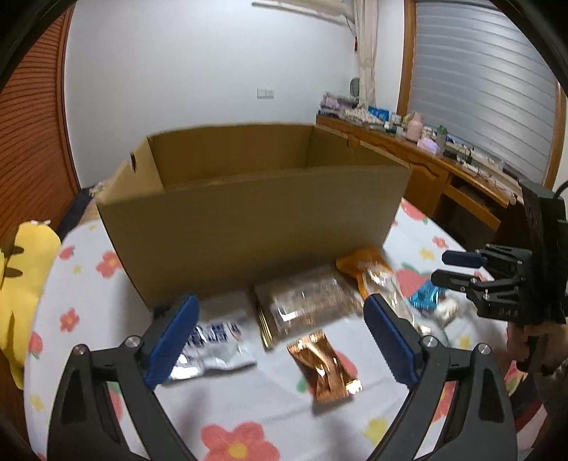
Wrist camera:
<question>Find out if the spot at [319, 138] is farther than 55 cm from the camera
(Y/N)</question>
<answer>N</answer>
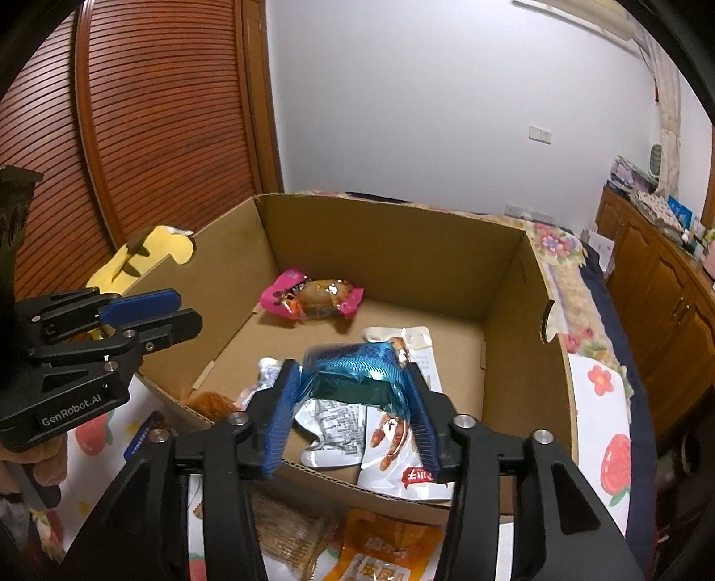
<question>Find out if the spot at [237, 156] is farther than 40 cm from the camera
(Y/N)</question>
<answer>Y</answer>
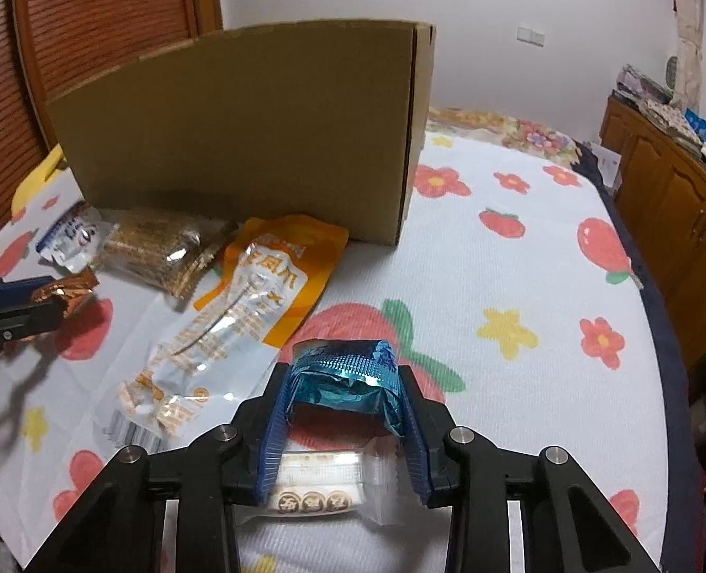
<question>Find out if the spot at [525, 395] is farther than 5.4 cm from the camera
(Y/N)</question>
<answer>Y</answer>
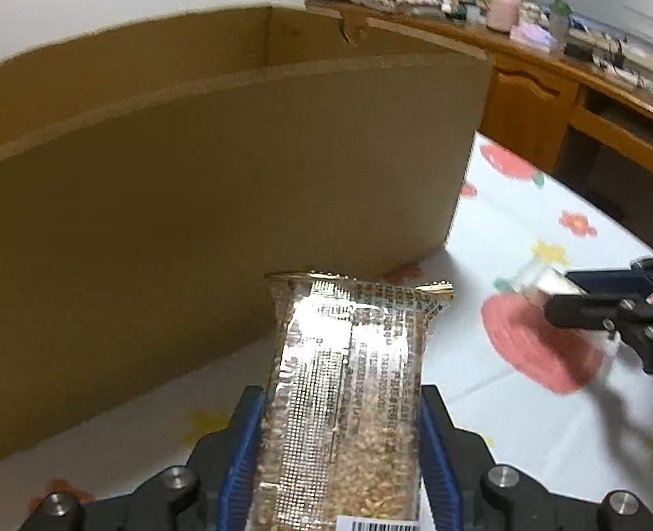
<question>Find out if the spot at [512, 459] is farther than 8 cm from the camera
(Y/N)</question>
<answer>Y</answer>
